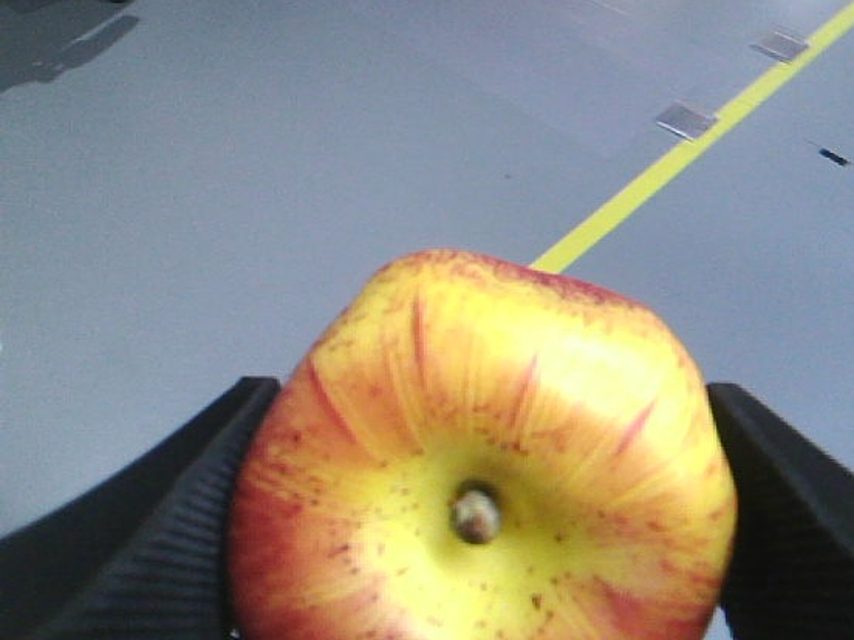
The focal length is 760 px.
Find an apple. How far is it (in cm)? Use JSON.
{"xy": [486, 461], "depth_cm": 10.0}
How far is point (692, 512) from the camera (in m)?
0.099
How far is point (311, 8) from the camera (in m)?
2.201
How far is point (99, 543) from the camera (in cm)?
7.8
